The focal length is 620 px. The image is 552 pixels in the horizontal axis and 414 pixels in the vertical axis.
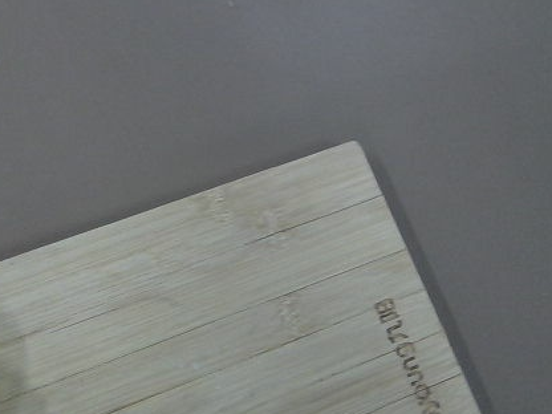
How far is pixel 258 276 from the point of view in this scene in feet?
1.044

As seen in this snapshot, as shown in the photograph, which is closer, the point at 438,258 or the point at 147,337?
the point at 147,337

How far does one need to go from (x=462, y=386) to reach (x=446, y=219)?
9.1cm

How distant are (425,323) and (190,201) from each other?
0.453 feet

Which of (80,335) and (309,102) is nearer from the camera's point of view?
(80,335)

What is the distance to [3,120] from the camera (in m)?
0.330

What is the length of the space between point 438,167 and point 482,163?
0.026m

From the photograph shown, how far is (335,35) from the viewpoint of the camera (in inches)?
14.50

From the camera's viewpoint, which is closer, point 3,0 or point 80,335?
point 80,335

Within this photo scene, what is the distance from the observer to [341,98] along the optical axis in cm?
36.0

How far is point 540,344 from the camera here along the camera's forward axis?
34.2 centimetres

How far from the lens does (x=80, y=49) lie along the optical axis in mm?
346

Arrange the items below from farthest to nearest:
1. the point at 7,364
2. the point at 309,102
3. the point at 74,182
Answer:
the point at 309,102
the point at 74,182
the point at 7,364

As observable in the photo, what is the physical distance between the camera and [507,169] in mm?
363

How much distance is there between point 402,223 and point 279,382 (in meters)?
0.112

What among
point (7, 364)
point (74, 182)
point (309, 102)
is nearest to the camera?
point (7, 364)

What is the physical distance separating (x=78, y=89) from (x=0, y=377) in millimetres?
156

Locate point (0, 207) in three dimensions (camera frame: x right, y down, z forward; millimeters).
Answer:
(-144, 0, 318)

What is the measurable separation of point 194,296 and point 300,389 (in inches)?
2.76

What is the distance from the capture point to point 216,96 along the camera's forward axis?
1.150 ft

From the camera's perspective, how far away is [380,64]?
1.207 ft

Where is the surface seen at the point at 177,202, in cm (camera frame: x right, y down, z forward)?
(-5.2, -0.2, 32.3)

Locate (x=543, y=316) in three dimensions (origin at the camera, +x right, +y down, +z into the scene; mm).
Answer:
(147, 60, 346)
